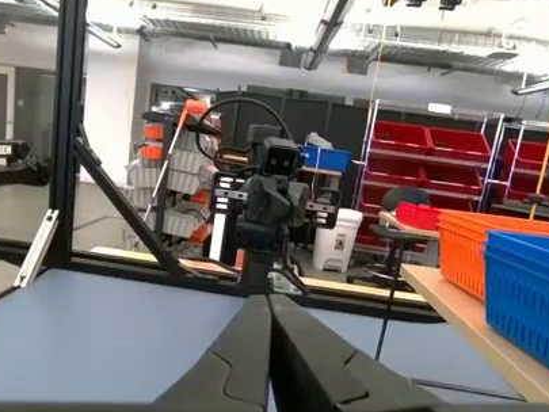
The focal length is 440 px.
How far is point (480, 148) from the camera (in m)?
3.572
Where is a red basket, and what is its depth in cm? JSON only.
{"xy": [403, 138], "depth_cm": 359.4}
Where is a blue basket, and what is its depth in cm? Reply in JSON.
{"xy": [548, 273], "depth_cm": 25.7}
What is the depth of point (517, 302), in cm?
28.9
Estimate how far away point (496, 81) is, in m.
3.809
